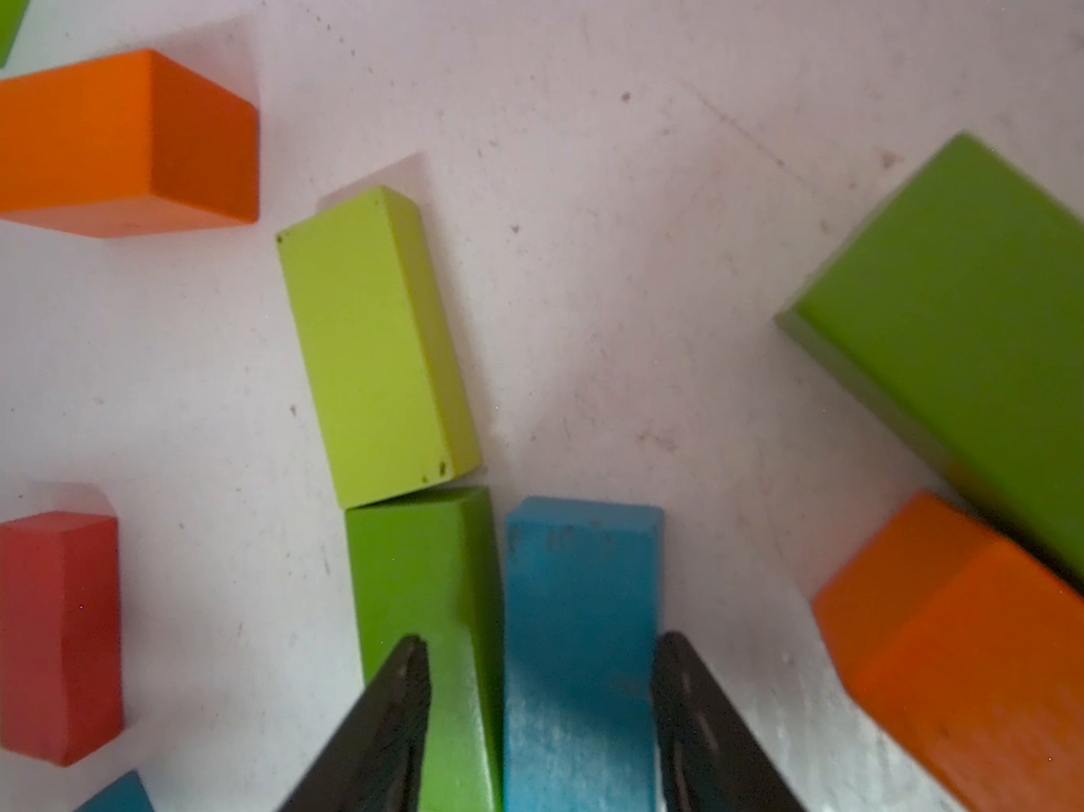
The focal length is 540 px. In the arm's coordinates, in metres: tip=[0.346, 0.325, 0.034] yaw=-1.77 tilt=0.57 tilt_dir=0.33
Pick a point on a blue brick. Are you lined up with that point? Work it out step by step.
Blue brick: at (581, 628)
Going straight down, the gripper lands at: (564, 639)
Gap right in the image ~ 0.004 m
Gap up in the image ~ 0.003 m
Image right, in the arm's axes = (cos(yaw), sin(yaw)) = (cos(-1.77), sin(-1.77)) = (-0.198, -0.980)
Image up, in the arm's axes = (-sin(yaw), cos(yaw)) = (0.980, -0.198)
Move = gap right * image right + gap up * image up = 0.004 * (-0.198, -0.980) + 0.003 * (0.980, -0.198) = (0.002, -0.005) m
Goal = tip + move = (0.346, 0.325) + (0.002, -0.005) = (0.348, 0.320) m
Length of the move = sqrt(0.002**2 + (-0.005)**2) = 0.005 m
Lined up (within 0.02 m)? 0.005 < 0.02, so yes
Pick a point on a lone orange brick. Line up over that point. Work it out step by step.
Lone orange brick: at (110, 138)
Going straight down, the gripper lands at: (564, 639)
Gap right in the image ~ -0.097 m
Gap up in the image ~ 0.096 m
Image right, in the arm's axes = (cos(yaw), sin(yaw)) = (cos(-1.77), sin(-1.77)) = (-0.198, -0.980)
Image up, in the arm's axes = (-sin(yaw), cos(yaw)) = (0.980, -0.198)
Move = gap right * image right + gap up * image up = -0.097 * (-0.198, -0.980) + 0.096 * (0.980, -0.198) = (0.113, 0.076) m
Goal = tip + move = (0.346, 0.325) + (0.113, 0.076) = (0.459, 0.401) m
Length of the move = sqrt(0.113**2 + 0.076**2) = 0.136 m
Lined up already (within 0.02 m)? 0.136 >= 0.02, so no
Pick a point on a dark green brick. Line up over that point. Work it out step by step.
Dark green brick: at (1076, 393)
Going straight down, the gripper lands at: (564, 639)
Gap right in the image ~ 0.071 m
Gap up in the image ~ 0.046 m
Image right, in the arm's axes = (cos(yaw), sin(yaw)) = (cos(-1.77), sin(-1.77)) = (-0.198, -0.980)
Image up, in the arm's axes = (-sin(yaw), cos(yaw)) = (0.980, -0.198)
Move = gap right * image right + gap up * image up = 0.071 * (-0.198, -0.980) + 0.046 * (0.980, -0.198) = (0.031, -0.079) m
Goal = tip + move = (0.346, 0.325) + (0.031, -0.079) = (0.377, 0.246) m
Length of the move = sqrt(0.031**2 + (-0.079)**2) = 0.085 m
Lined up already (within 0.02 m)? 0.085 >= 0.02, so no
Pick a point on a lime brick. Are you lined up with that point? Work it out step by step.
Lime brick: at (377, 345)
Going straight down, the gripper lands at: (564, 639)
Gap right in the image ~ -0.040 m
Gap up in the image ~ 0.053 m
Image right, in the arm's axes = (cos(yaw), sin(yaw)) = (cos(-1.77), sin(-1.77)) = (-0.198, -0.980)
Image up, in the arm's axes = (-sin(yaw), cos(yaw)) = (0.980, -0.198)
Move = gap right * image right + gap up * image up = -0.040 * (-0.198, -0.980) + 0.053 * (0.980, -0.198) = (0.060, 0.029) m
Goal = tip + move = (0.346, 0.325) + (0.060, 0.029) = (0.406, 0.354) m
Length of the move = sqrt(0.060**2 + 0.029**2) = 0.067 m
Lined up (within 0.02 m)? 0.067 >= 0.02, so no
